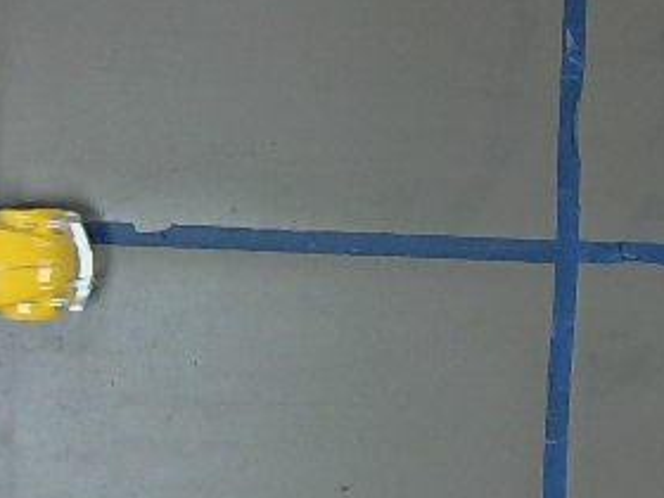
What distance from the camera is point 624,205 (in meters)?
0.474

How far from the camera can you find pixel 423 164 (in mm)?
483

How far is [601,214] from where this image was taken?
476 millimetres

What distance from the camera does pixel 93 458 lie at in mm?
518

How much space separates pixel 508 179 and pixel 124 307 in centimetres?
17.9

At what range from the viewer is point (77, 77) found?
499 millimetres

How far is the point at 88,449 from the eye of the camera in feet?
1.699

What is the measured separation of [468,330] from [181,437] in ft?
0.447

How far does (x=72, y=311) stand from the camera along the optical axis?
51.2 cm

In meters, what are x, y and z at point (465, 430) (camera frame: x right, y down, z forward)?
(0.060, 0.081, 0.494)

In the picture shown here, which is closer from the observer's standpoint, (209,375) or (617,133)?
(617,133)

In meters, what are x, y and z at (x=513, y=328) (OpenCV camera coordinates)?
(0.080, 0.035, 0.486)

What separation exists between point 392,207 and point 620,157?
10.3 centimetres

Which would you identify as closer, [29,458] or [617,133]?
[617,133]

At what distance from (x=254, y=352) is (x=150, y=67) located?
0.133 meters

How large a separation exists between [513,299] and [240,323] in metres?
0.121

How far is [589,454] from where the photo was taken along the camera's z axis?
488mm

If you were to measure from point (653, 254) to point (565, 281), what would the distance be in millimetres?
41

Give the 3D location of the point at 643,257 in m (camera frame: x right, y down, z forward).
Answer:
(0.137, 0.004, 0.475)

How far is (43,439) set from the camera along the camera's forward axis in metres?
0.520

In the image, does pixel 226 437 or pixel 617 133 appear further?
pixel 226 437
